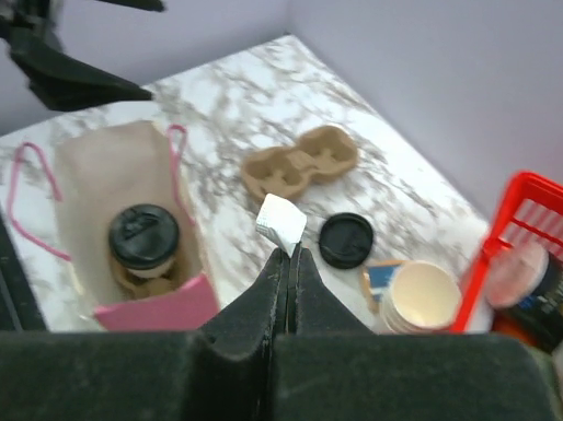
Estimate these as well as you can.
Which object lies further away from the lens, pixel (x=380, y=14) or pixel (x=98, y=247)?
pixel (x=380, y=14)
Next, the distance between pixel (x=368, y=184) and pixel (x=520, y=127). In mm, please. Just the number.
280
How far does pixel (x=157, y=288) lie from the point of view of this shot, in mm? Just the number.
632
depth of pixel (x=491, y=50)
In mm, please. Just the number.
622
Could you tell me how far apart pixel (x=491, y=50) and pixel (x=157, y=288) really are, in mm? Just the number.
608
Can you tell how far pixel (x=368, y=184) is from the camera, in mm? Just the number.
810
